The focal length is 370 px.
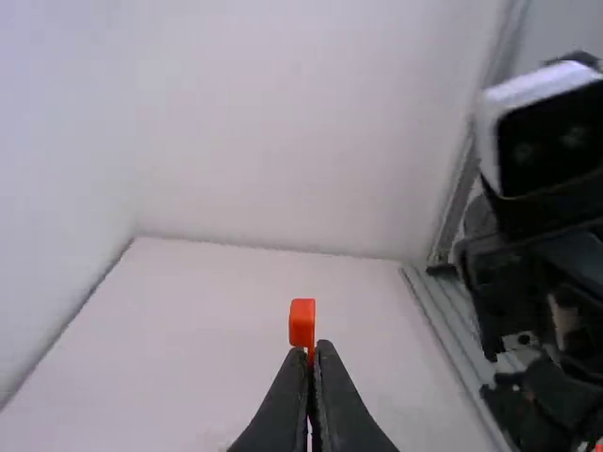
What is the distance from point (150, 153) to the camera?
0.852 meters

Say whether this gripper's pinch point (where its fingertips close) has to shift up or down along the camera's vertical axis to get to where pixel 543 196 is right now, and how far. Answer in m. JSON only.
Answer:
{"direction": "up", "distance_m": 0.050}

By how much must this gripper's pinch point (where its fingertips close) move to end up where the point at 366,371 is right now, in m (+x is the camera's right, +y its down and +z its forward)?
(0.098, 0.210, 0.536)

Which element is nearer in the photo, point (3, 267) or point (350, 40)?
point (3, 267)

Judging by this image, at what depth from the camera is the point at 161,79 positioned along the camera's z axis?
2.568 ft

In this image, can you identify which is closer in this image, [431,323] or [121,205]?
[431,323]

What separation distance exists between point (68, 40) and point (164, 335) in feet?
1.663

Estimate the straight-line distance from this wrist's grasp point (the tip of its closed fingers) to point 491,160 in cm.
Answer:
11.0

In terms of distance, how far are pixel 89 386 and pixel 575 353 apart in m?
0.593

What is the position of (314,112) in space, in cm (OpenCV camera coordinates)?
(1.0, -26.5, 83.2)

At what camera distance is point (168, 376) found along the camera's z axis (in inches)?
22.06

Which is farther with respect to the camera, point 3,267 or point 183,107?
point 183,107

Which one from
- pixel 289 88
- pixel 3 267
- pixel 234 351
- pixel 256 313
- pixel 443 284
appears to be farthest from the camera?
pixel 443 284

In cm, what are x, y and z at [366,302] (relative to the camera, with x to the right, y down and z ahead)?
(12.5, 16.2, 81.5)

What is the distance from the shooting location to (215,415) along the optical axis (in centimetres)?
51.2

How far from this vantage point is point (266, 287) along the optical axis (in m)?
0.813

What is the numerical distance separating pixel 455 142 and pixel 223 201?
1.908 ft

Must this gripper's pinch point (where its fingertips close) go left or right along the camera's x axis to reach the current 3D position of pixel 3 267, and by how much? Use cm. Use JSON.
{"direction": "left", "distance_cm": 40.3}

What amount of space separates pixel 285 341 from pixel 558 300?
1.856 feet

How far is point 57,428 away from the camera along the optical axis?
1.521ft

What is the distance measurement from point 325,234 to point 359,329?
306 mm

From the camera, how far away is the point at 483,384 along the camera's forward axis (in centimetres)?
59.2

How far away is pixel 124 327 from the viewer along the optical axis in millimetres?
639

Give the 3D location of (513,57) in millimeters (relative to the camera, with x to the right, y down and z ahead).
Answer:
(427, -359, 761)

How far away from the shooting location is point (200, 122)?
2.716 feet

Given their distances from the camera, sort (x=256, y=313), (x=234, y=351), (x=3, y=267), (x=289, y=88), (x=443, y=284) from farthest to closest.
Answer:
(x=443, y=284) → (x=289, y=88) → (x=256, y=313) → (x=234, y=351) → (x=3, y=267)

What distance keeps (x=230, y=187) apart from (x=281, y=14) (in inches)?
15.57
